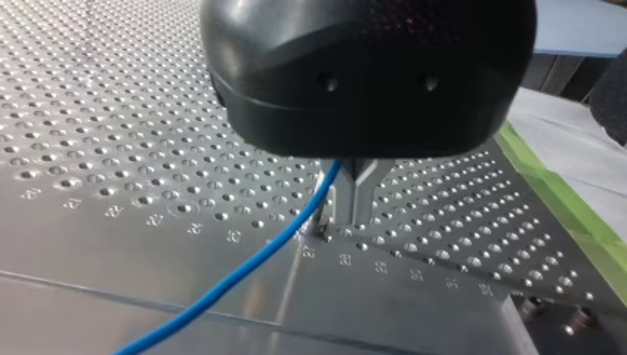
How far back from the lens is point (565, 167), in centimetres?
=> approximately 47.3 cm
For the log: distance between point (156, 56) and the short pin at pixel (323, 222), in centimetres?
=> approximately 28.9 cm
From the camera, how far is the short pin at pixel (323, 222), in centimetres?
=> approximately 25.5 cm
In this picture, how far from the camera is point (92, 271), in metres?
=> approximately 0.188 m
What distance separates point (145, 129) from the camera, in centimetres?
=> approximately 30.7 cm
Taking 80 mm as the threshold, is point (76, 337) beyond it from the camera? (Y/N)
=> Y
